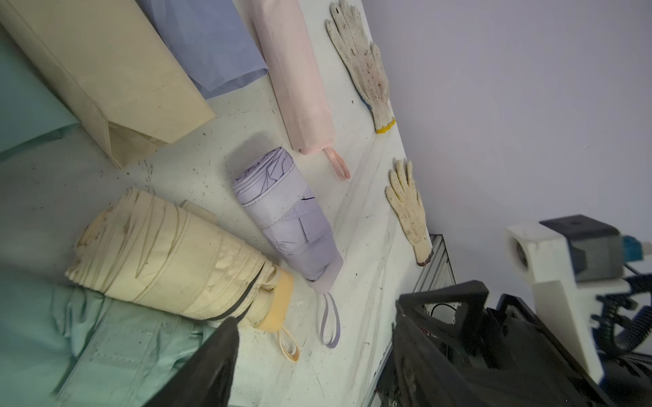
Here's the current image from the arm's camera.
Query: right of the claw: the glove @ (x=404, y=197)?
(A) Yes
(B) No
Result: (A) Yes
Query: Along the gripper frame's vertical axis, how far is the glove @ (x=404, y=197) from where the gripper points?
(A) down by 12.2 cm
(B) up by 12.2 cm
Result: (A) down by 12.2 cm
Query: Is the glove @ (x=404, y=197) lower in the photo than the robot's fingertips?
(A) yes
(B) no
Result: (B) no
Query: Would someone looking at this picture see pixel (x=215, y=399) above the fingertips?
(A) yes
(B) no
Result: (B) no
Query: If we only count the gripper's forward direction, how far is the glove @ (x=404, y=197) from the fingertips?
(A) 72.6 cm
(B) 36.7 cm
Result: (B) 36.7 cm
